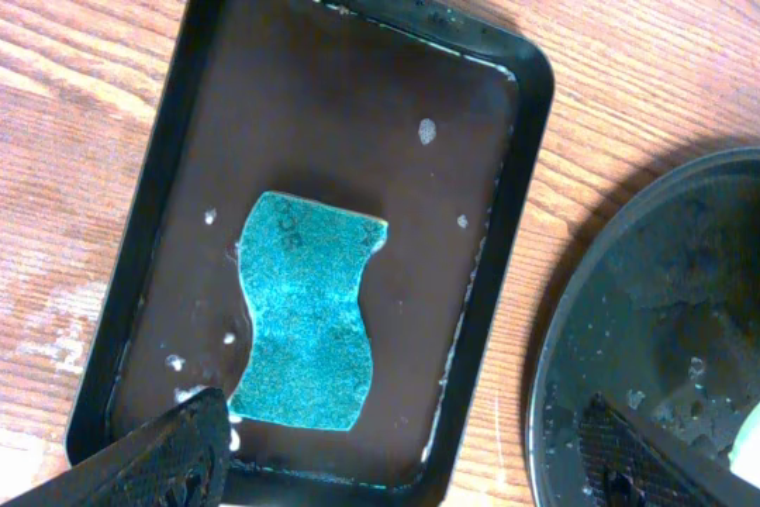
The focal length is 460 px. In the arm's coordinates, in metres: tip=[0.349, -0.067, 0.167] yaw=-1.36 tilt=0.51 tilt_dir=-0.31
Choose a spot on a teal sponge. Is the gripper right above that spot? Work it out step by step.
Teal sponge: at (306, 310)
Spot straight below the gripper: (323, 308)
Gap right in the picture ≈ -0.009 m
Gap up in the picture ≈ -0.001 m
Picture right, in the arm's axes = (cos(yaw), sin(yaw)) = (cos(-1.36), sin(-1.36)) = (0.209, -0.978)
Picture up, in the arm's axes = (-sin(yaw), cos(yaw)) = (0.978, 0.209)
Move = gap right × picture right + gap up × picture up = -0.009 × (0.209, -0.978) + (-0.001) × (0.978, 0.209) = (-0.003, 0.009) m
Goal = tip + move = (0.349, -0.067) + (-0.003, 0.009) = (0.346, -0.058) m
Distance to move = √((-0.003)² + 0.009²) = 0.009 m
Lined up (within 0.02 m)? 0.009 < 0.02, so yes
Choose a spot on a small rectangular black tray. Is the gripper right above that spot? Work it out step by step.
Small rectangular black tray: at (376, 85)
Spot straight below the gripper: (323, 308)
Gap right in the picture ≈ 0.030 m
Gap up in the picture ≈ 0.127 m
Picture right, in the arm's axes = (cos(yaw), sin(yaw)) = (cos(-1.36), sin(-1.36)) = (0.209, -0.978)
Picture up, in the arm's axes = (-sin(yaw), cos(yaw)) = (0.978, 0.209)
Move = gap right × picture right + gap up × picture up = 0.030 × (0.209, -0.978) + 0.127 × (0.978, 0.209) = (0.130, -0.003) m
Goal = tip + move = (0.349, -0.067) + (0.130, -0.003) = (0.479, -0.070) m
Distance to move = √(0.130² + (-0.003)²) = 0.130 m
Lined up (within 0.02 m)? 0.130 ≥ 0.02, so no
